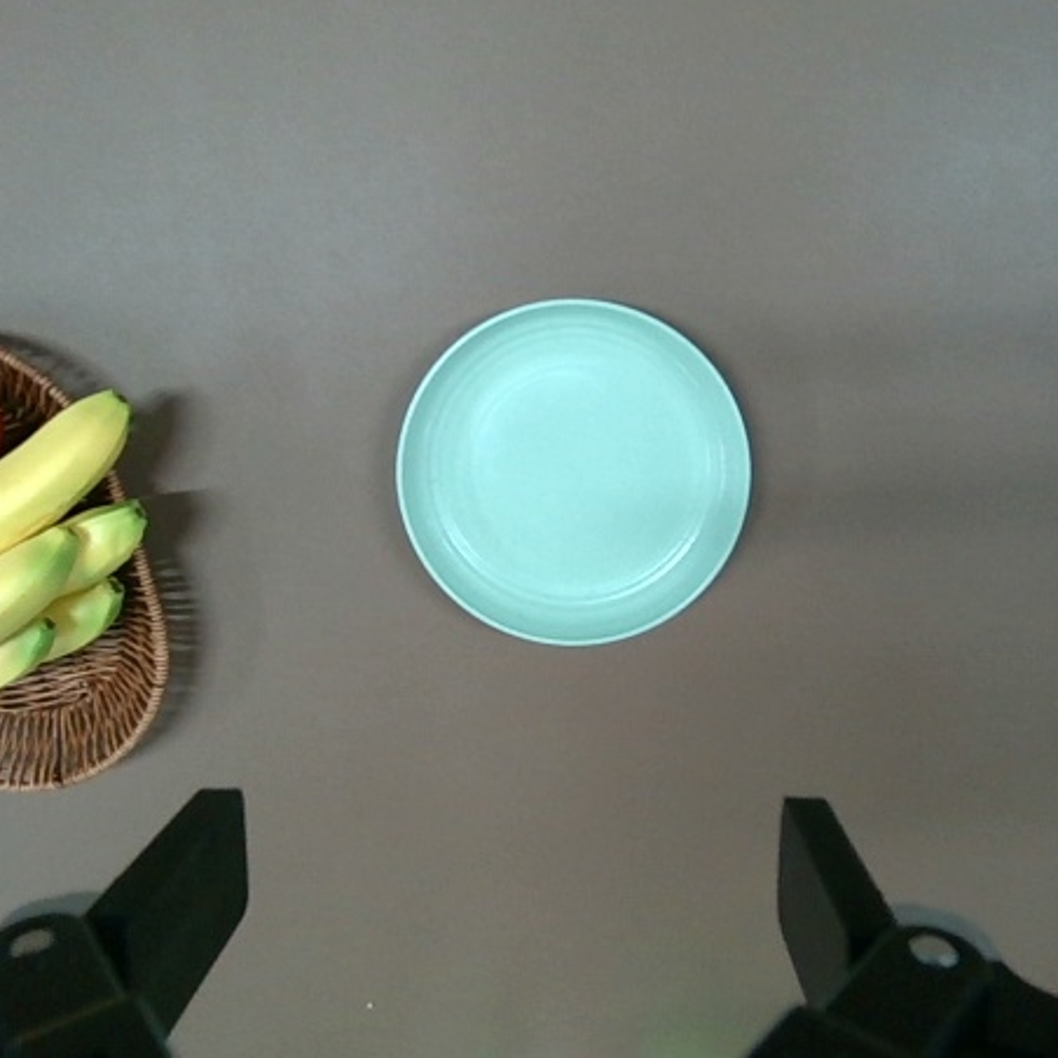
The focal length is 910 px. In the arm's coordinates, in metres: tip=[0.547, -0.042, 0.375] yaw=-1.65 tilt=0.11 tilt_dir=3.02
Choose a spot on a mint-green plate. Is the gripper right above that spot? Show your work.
Mint-green plate: pixel (572, 448)
Going straight down, the gripper lands at: (557, 484)
Offset right in the picture ≈ 0.009 m
Offset up in the picture ≈ 0.021 m
Picture right, in the arm's axes = (cos(yaw), sin(yaw)) = (cos(-1.65), sin(-1.65)) = (-0.079, -0.997)
Picture up, in the arm's axes = (-sin(yaw), cos(yaw)) = (0.997, -0.079)
Move = offset right * picture right + offset up * picture up = 0.009 * (-0.079, -0.997) + 0.021 * (0.997, -0.079) = (0.020, -0.011) m
Target = tip + move = (0.547, -0.042) + (0.020, -0.011) = (0.567, -0.053) m
Distance to move = sqrt(0.020^2 + (-0.011)^2) = 0.023 m
Lined up (within 0.02 m)? 0.023 >= 0.02, so no
